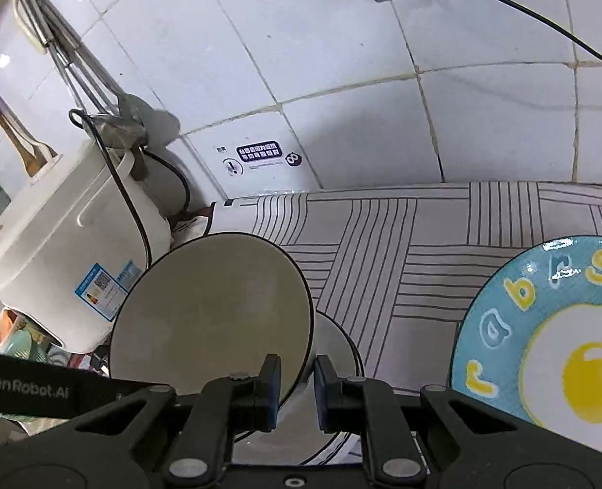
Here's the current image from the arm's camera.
The surface at [425, 264] lies at roughly twelve inches from the camera.
The camera sees the surface at [439, 80] at a depth of eleven inches.
In camera coordinates, the surface at [584, 135] has a depth of ten inches.
The surface at [132, 55] appears at a camera distance of fourteen inches.
The camera is separated from the surface at [135, 201] by seventeen inches.
